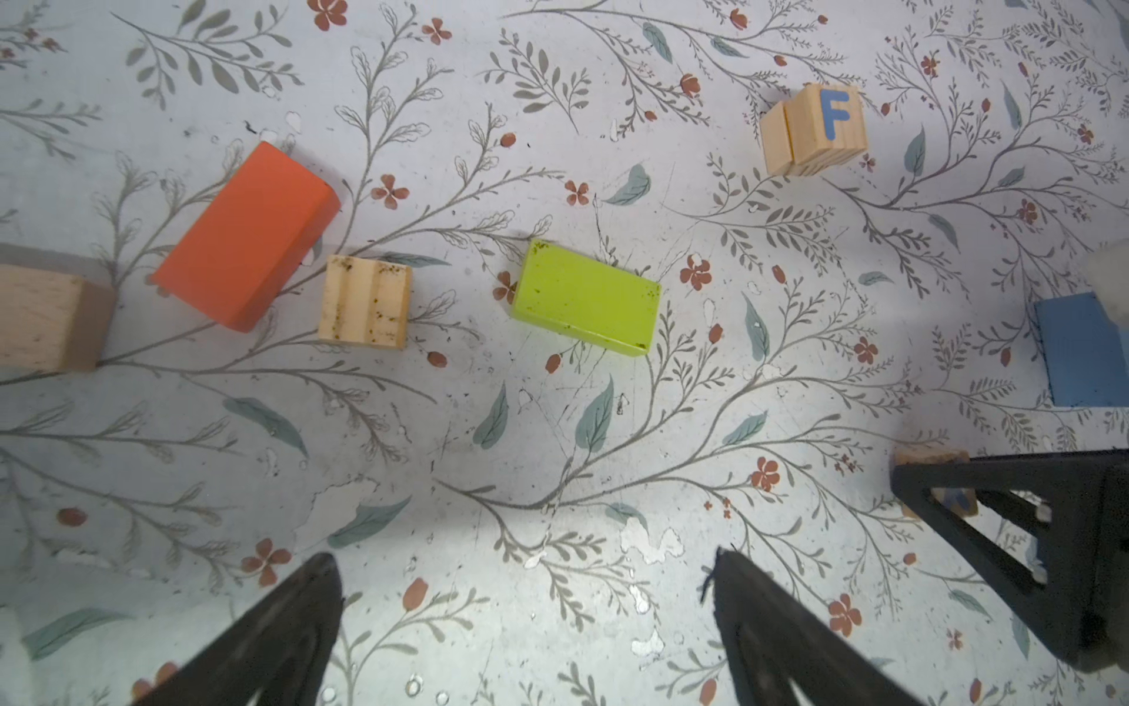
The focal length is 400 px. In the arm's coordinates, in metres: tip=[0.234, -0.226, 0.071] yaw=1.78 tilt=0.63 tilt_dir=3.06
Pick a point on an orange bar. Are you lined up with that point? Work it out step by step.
Orange bar: pixel (237, 256)
Spot straight below the gripper: (494, 506)
Gap right in the picture ≈ -0.093 m
Gap up in the picture ≈ 0.086 m
Picture right, in the arm's axes = (cos(yaw), sin(yaw)) = (cos(1.78), sin(1.78)) = (-0.208, 0.978)
Picture up, in the arm's axes = (-sin(yaw), cos(yaw)) = (-0.978, -0.208)
Move = gap right · picture right + gap up · picture up = -0.093 · (-0.208, 0.978) + 0.086 · (-0.978, -0.208) = (-0.065, -0.109) m
New position = tip + move = (0.234, -0.226) + (-0.065, -0.109) = (0.169, -0.335) m
Length of the move = √((-0.065)² + (-0.109)²) = 0.127 m
Lined up (within 0.02 m)? 0.127 ≥ 0.02, so no
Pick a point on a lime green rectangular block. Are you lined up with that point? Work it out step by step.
Lime green rectangular block: pixel (578, 297)
Spot straight below the gripper: (494, 506)
Gap right in the picture ≈ 0.032 m
Gap up in the picture ≈ 0.079 m
Picture right, in the arm's axes = (cos(yaw), sin(yaw)) = (cos(1.78), sin(1.78)) = (-0.208, 0.978)
Picture up, in the arm's axes = (-sin(yaw), cos(yaw)) = (-0.978, -0.208)
Move = gap right · picture right + gap up · picture up = 0.032 · (-0.208, 0.978) + 0.079 · (-0.978, -0.208) = (-0.084, 0.015) m
New position = tip + move = (0.234, -0.226) + (-0.084, 0.015) = (0.150, -0.211) m
Length of the move = √((-0.084)² + 0.015²) = 0.085 m
Lined up (within 0.02 m)? 0.085 ≥ 0.02, so no
